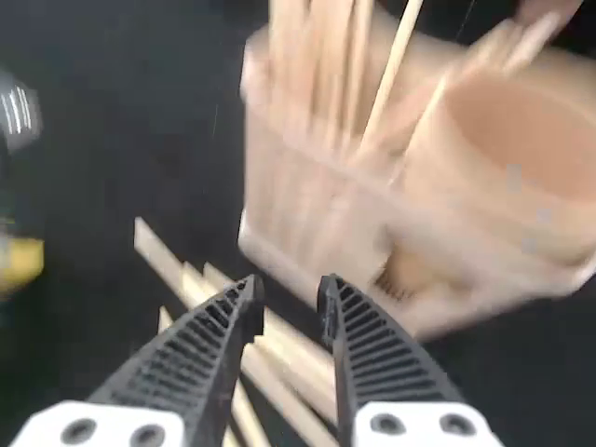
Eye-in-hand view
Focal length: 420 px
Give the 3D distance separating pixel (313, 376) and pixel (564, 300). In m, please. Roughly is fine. They're about 0.19 metres apart.
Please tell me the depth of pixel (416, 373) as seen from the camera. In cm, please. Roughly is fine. The camera is 9 centimetres from pixel (416, 373).
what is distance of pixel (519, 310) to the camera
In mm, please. Roughly 291 millimetres from the viewpoint.
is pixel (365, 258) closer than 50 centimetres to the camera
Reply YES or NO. YES
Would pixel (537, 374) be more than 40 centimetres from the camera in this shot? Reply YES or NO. NO
